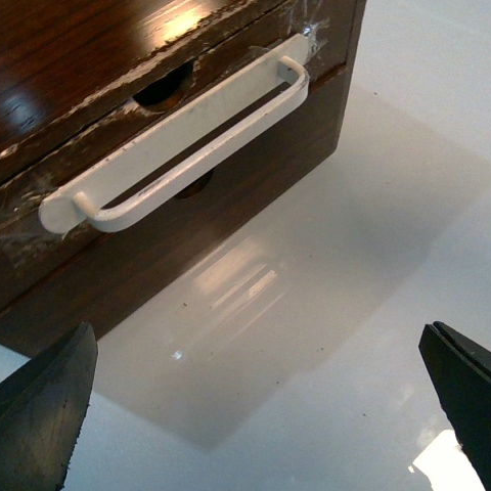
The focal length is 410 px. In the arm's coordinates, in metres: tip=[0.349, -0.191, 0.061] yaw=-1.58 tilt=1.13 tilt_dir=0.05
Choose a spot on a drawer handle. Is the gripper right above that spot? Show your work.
Drawer handle: pixel (78, 202)
Where the gripper would land: (267, 465)
Error right in the picture ≈ -0.090 m
Error up in the picture ≈ 0.102 m
Picture right, in the arm's axes = (cos(yaw), sin(yaw)) = (cos(-1.58), sin(-1.58)) = (-0.009, -1.000)
Picture up, in the arm's axes = (-sin(yaw), cos(yaw)) = (1.000, -0.009)
Move = error right × picture right + error up × picture up = -0.090 × (-0.009, -1.000) + 0.102 × (1.000, -0.009) = (0.103, 0.089) m
New position = tip + move = (0.349, -0.191) + (0.103, 0.089) = (0.452, -0.102) m
Distance to move = √(0.103² + 0.089²) = 0.136 m
Lined up (within 0.02 m)? 0.136 ≥ 0.02, so no
